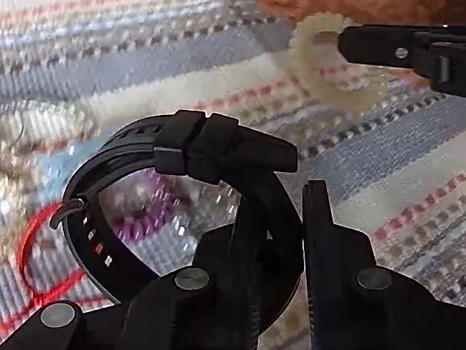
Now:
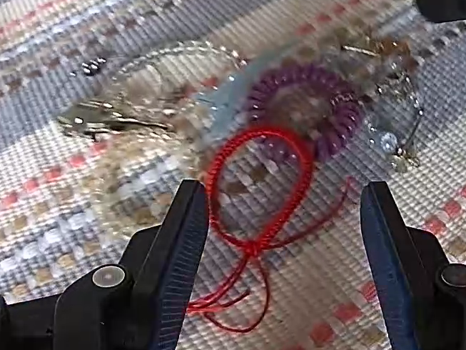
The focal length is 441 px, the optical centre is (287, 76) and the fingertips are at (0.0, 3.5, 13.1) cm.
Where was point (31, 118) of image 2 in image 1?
out of view
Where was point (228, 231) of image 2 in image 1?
[31, 278]
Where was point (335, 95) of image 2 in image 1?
[157, 189]
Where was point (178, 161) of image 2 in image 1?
[10, 206]
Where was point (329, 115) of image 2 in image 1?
[147, 205]
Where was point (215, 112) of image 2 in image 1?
[50, 174]
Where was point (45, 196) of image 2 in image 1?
out of view
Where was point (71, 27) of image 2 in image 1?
out of view
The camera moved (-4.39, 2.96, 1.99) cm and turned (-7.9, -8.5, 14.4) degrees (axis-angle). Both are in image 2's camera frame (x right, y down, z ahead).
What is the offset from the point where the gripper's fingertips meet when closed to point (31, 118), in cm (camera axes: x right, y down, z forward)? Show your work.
Same point in image 1: out of view, so can't triangulate
Depth ≈ 20.1 cm
Right of the camera ≈ -13.3 cm
Down from the camera ≈ 2.2 cm
From the fingertips = (right, down, depth) − fingertips = (-13.3, 2.2, 20.1) − (0.0, 3.5, 13.1) = (-13.3, -1.3, 7.0) cm
If I closed now, would that point be between the fingertips? no
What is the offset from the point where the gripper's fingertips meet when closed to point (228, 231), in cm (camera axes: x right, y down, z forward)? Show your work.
Same point in image 1: (31, 278)
Lens distortion: too large to triangulate
Depth ≈ 16.9 cm
Right of the camera ≈ -2.4 cm
Down from the camera ≈ 6.3 cm
From the fingertips = (right, down, depth) − fingertips = (-2.4, 6.3, 16.9) − (0.0, 3.5, 13.1) = (-2.4, 2.8, 3.8) cm
If I closed now, would that point be between the fingertips? no
